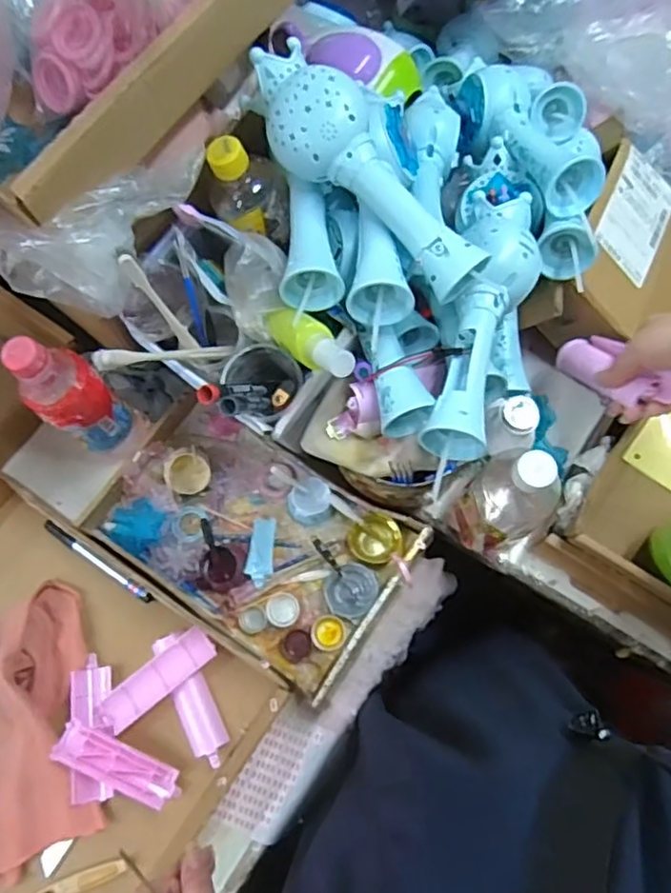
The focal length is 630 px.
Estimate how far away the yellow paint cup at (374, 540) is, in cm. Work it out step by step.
Edge pixels: (345, 539), (403, 539)
True size ≈ 5.8 cm
Size in pixels = 403 − 345 = 58 px
Distance = focal length × true size / size in pixels = 630 × 5.8 / 58 = 63.0 cm
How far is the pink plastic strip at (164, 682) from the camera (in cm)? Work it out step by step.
Edge pixels: (99, 727), (205, 635)
True size ≈ 13.1 cm
Size in pixels = √((205 − 99)² + (727 − 635)²) = 140 px
Distance = focal length × true size / size in pixels = 630 × 13.1 / 140 = 59.0 cm
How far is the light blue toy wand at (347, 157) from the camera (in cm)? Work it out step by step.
Edge pixels: (296, 38), (296, 308)
True size ≈ 20.6 cm
Size in pixels = 308 − 38 = 270 px
Distance = focal length × true size / size in pixels = 630 × 20.6 / 270 = 48.1 cm
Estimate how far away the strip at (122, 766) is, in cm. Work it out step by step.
Edge pixels: (60, 738), (176, 795)
True size ≈ 11.6 cm
Size in pixels = √((176 − 60)² + (795 − 738)²) = 129 px
Distance = focal length × true size / size in pixels = 630 × 11.6 / 129 = 56.7 cm
